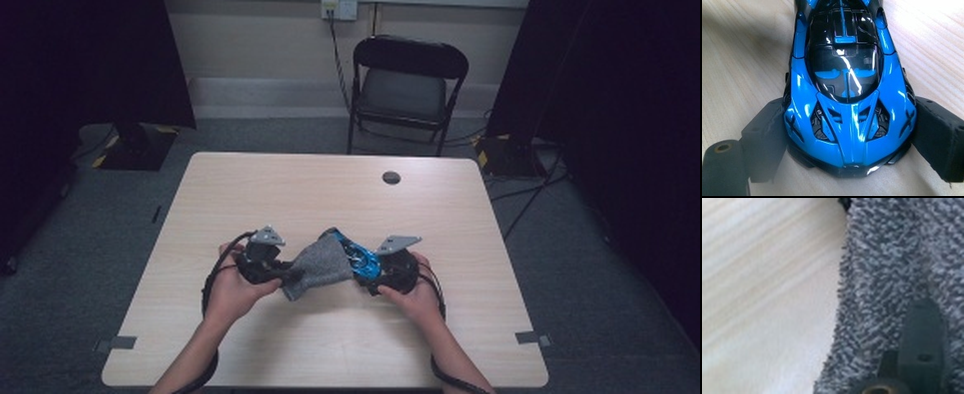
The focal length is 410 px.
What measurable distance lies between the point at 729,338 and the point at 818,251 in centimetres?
5.4

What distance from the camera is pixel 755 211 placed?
209 mm

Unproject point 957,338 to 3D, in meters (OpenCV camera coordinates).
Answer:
(0.027, 0.009, 0.085)

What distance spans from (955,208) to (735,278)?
119 mm

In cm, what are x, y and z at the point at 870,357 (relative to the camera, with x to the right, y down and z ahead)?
(0.9, 1.4, 9.2)

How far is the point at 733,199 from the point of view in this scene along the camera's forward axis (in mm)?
213

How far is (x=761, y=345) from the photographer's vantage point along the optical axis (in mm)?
179

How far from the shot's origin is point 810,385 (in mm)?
171

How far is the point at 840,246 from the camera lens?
199 millimetres

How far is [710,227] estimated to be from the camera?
206mm

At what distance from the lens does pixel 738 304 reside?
188mm

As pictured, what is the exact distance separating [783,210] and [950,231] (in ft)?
0.410

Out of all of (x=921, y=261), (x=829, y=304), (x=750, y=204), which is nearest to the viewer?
(x=921, y=261)

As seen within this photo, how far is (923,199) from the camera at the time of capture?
10.8 centimetres

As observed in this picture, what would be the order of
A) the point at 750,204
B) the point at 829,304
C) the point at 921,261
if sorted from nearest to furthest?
the point at 921,261 → the point at 829,304 → the point at 750,204

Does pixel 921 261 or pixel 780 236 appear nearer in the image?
pixel 921 261

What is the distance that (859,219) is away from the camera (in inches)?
4.35

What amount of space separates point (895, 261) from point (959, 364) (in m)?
0.031

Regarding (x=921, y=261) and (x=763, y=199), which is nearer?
(x=921, y=261)

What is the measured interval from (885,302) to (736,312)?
0.342 feet

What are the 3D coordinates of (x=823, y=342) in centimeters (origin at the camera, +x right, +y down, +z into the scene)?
(-0.3, 1.9, 17.8)

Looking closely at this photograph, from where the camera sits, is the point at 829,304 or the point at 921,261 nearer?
the point at 921,261

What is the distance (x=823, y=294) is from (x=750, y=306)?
3.1cm
